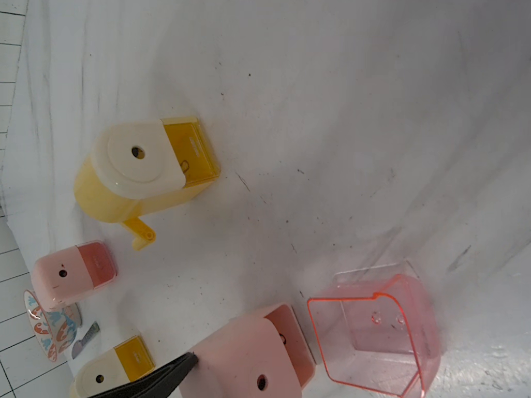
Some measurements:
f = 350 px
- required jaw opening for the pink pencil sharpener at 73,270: 5.8 cm
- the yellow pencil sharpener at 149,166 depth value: 22.4 cm
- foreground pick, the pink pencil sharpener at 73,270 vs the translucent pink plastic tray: the translucent pink plastic tray
